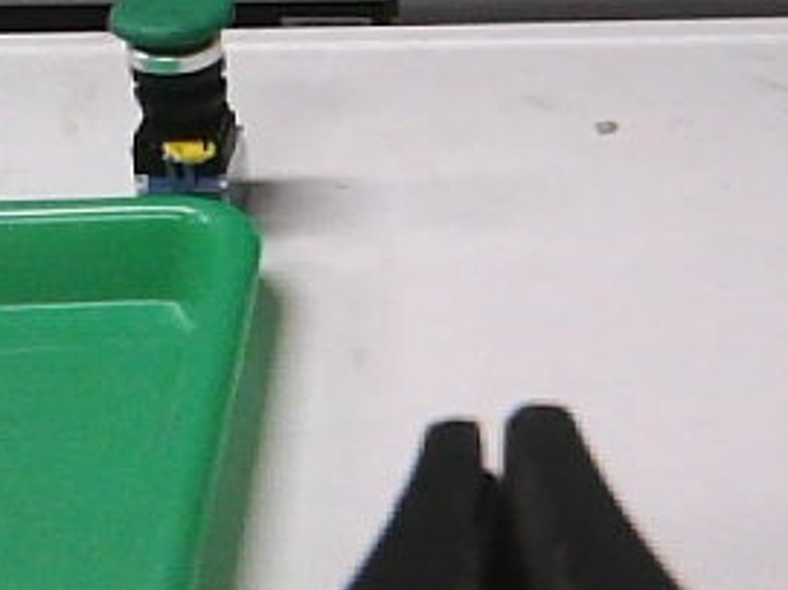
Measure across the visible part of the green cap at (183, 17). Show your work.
Actual span ≈ 3.6 cm
Edge pixels: (111, 17), (234, 17)
Span in the image = 234 − 111 = 123 px
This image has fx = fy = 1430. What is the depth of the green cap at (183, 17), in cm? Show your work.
Depth = focal length × actual span ÷ span in the image = 1430 × 3.6 ÷ 123 = 41.9 cm
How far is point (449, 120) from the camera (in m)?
0.528
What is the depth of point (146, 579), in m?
0.300
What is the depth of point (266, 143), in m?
0.515
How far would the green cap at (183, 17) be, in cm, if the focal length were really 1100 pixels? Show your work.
Depth = focal length × actual span ÷ span in the image = 1100 × 3.6 ÷ 123 = 32.2 cm
